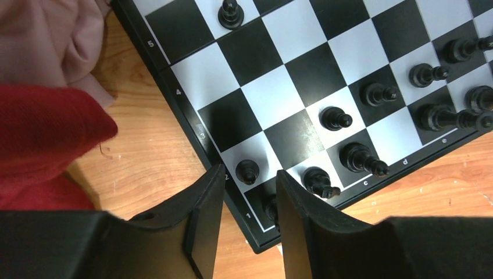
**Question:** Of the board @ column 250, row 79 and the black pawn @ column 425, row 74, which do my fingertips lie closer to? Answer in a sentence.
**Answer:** My pick is the board.

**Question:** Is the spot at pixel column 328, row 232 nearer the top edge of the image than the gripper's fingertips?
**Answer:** No.

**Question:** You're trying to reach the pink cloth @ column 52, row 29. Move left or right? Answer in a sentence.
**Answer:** I'd say left.

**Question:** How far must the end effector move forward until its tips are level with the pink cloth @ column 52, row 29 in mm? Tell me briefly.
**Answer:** About 35 mm.

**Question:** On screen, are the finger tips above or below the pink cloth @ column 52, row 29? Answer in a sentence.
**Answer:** The finger tips appear below the pink cloth @ column 52, row 29 in the image.

